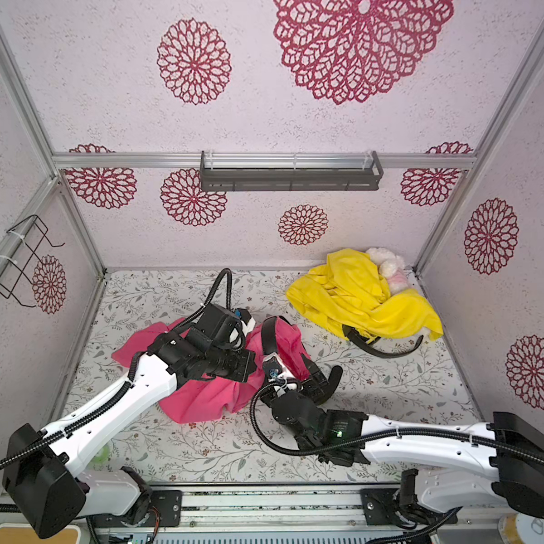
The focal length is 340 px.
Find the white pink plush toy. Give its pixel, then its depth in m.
(390, 265), 1.026 m
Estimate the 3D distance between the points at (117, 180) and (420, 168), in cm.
89.6
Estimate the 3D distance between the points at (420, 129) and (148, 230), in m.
0.862
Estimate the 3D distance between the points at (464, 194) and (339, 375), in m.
0.661
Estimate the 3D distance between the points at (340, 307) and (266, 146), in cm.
51.0
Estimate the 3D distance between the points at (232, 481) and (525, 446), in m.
0.574
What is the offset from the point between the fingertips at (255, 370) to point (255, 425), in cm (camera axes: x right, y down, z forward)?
-0.2, 7.4, -13.6
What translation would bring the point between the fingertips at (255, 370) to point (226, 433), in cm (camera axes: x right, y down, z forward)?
-6.9, 18.2, 10.2
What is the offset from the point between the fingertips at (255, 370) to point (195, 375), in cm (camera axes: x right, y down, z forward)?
-10.4, -3.4, -20.4
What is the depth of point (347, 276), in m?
1.026
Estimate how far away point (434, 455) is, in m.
0.478
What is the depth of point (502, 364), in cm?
89.2
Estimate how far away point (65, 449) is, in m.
0.412
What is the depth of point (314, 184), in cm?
90.4
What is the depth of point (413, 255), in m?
1.239
